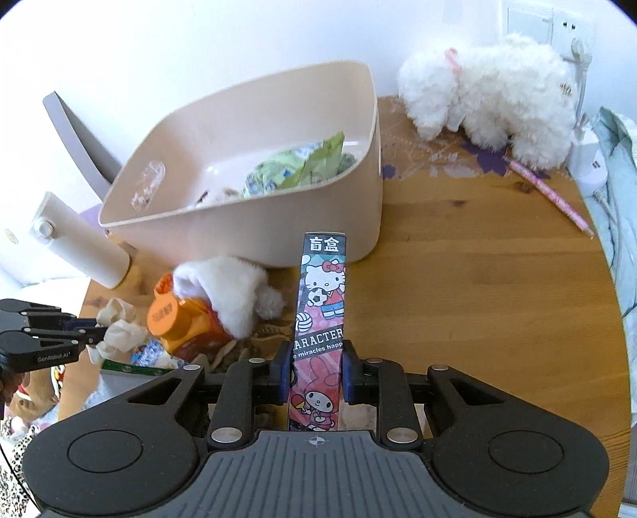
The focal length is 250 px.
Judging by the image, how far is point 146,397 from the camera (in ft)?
0.220

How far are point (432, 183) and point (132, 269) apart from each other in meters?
0.409

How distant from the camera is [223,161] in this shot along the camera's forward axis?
32.0 cm

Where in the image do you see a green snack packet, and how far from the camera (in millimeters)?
[303,167], 192 millimeters

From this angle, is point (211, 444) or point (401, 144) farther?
point (401, 144)

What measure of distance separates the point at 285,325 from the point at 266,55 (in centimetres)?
37.2

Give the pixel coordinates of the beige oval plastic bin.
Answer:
(255, 223)

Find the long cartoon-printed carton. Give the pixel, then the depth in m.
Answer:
(323, 295), 0.122 m

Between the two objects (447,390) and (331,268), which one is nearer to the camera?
(447,390)

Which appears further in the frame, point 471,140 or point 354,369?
point 471,140

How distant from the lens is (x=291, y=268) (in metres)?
0.228

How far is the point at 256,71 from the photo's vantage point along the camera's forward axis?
0.297 m

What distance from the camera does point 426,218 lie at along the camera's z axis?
20.7 centimetres

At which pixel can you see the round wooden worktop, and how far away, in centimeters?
[478, 303], 16.6 centimeters

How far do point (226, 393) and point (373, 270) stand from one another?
0.158m

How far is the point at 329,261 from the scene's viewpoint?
12.8 centimetres

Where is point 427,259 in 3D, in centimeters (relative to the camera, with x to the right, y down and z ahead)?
(9.5, -1.1, 19.3)

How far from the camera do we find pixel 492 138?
18.7 cm

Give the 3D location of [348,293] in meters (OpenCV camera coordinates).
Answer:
(0.030, 0.017, 0.203)

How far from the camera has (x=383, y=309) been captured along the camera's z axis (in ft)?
0.625

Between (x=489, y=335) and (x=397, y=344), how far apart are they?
0.075 m
